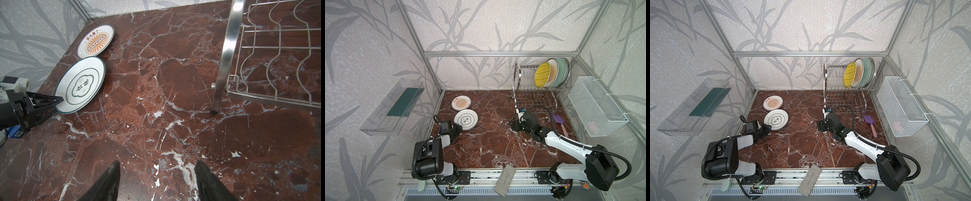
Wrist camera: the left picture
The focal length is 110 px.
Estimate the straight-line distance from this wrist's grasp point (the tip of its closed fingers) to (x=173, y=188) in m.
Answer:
0.140

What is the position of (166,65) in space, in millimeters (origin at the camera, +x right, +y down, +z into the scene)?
(26, -93, 311)

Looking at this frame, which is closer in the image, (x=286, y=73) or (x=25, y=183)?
(x=286, y=73)

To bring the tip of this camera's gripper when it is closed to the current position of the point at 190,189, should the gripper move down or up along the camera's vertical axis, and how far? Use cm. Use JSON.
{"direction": "down", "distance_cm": 8.7}

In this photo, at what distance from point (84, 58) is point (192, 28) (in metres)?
0.378

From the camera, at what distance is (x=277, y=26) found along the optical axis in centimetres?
25.3

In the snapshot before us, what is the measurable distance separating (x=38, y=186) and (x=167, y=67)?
0.433 meters

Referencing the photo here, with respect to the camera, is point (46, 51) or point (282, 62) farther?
point (46, 51)

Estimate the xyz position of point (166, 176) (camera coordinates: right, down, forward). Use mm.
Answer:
(19, 128, 206)

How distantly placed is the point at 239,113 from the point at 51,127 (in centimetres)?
51.0

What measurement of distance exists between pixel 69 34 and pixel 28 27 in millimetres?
151

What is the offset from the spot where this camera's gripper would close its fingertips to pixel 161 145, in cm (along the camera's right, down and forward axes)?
(1.1, 3.3, 13.6)

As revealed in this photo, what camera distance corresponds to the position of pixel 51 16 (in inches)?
20.68

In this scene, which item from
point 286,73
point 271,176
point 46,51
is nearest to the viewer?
point 271,176

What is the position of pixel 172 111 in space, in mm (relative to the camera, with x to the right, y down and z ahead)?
(36, 21, 252)

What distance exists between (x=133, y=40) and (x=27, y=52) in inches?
18.77

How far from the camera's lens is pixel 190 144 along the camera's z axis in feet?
0.705

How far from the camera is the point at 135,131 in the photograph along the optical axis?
261 millimetres

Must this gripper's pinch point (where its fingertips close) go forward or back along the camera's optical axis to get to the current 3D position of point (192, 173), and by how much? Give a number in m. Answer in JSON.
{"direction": "forward", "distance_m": 0.101}

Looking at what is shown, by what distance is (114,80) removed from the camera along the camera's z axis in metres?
0.350

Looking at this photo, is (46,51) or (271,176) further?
(46,51)

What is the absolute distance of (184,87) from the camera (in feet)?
0.872

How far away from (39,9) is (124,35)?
413mm

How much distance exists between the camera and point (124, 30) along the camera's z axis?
0.447 meters

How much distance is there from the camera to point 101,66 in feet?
1.188

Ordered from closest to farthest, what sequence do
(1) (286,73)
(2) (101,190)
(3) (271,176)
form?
(2) (101,190), (3) (271,176), (1) (286,73)

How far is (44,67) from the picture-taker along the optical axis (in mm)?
541
